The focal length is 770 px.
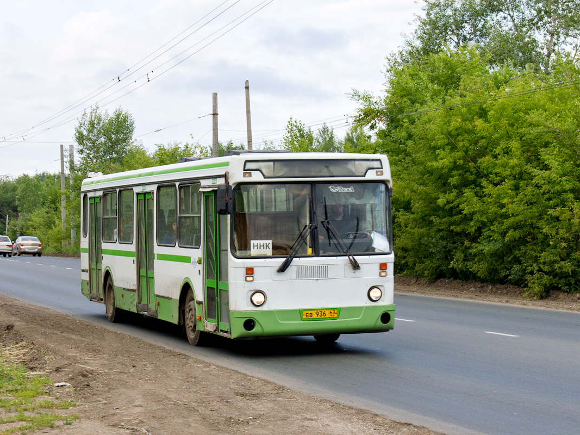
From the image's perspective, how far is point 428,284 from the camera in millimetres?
25363

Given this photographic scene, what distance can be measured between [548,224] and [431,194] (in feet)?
15.6

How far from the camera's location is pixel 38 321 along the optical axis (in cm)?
1513

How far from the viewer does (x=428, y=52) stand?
48315 mm

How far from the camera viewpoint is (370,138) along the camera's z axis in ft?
98.1

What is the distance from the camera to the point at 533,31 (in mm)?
46537

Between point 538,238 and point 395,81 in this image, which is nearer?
point 538,238

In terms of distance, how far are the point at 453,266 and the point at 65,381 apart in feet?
54.3

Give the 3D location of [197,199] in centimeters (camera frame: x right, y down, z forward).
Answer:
(-141, -27, 1179)

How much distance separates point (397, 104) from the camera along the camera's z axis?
93.4 feet

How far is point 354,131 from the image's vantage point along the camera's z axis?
1213 inches

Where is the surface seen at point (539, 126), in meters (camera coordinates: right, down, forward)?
(6.24, -2.28, 19.43)

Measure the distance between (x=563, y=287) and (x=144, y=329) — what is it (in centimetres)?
1082

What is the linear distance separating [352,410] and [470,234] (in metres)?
16.9

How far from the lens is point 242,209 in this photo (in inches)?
415

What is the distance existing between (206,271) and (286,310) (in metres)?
1.53

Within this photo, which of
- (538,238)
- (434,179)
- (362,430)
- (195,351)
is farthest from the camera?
(434,179)

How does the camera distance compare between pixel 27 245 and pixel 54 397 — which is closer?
pixel 54 397

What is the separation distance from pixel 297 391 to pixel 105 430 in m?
2.61

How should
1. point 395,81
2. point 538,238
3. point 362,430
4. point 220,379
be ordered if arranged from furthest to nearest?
point 395,81 → point 538,238 → point 220,379 → point 362,430

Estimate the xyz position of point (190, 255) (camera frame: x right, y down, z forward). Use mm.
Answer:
(-1532, 582, 11898)

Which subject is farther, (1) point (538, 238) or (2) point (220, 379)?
(1) point (538, 238)

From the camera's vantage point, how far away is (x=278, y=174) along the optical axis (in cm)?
1062
